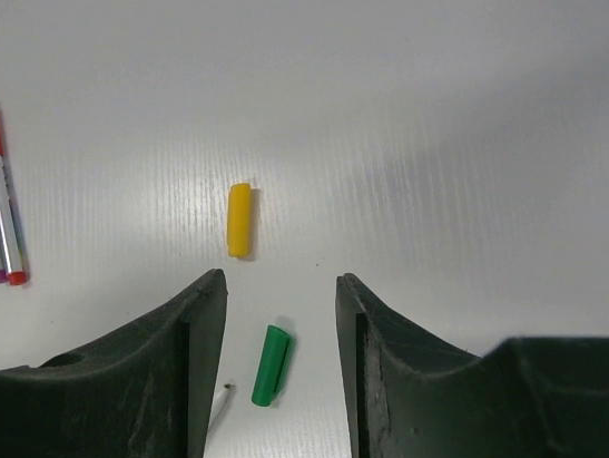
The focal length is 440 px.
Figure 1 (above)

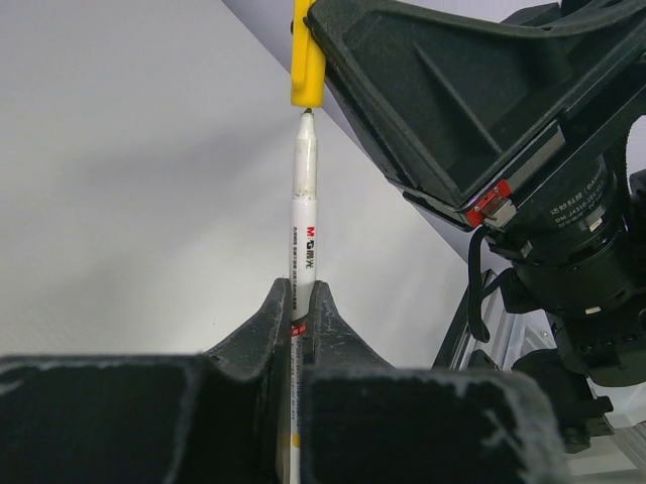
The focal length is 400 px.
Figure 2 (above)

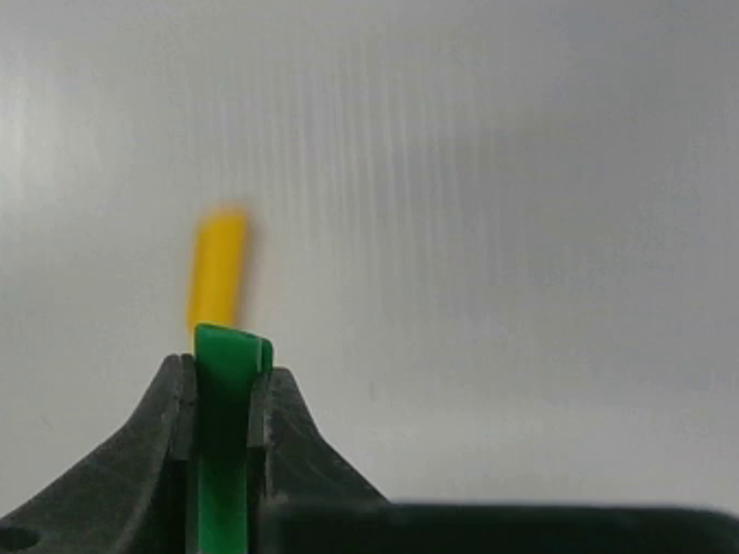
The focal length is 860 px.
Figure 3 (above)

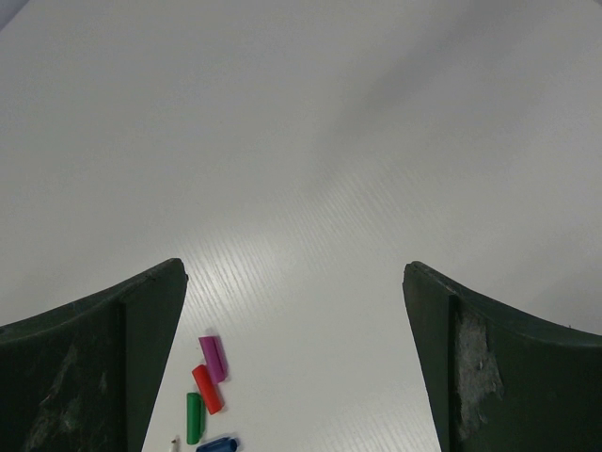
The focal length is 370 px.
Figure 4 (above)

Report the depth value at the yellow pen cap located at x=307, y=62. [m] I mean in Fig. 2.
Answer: 0.127 metres.
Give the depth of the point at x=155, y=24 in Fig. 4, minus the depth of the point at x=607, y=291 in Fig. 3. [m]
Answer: 0.147 metres.
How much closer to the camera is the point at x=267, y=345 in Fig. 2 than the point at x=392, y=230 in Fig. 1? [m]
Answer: 0.142 metres.
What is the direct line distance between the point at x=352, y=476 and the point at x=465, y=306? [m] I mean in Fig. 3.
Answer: 0.151 metres.
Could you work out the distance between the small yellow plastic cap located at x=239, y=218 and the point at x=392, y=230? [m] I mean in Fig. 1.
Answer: 0.084 metres.
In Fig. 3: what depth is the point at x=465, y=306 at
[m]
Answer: 0.242 metres.
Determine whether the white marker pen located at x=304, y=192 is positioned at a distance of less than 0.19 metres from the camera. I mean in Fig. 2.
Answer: Yes.
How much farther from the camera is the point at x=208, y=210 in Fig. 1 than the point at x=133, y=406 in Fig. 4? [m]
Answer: 0.157 metres.
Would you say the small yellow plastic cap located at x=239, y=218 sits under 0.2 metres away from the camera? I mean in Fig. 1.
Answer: No.
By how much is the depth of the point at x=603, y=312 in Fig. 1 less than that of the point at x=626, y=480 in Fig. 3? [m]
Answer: 0.041 metres.
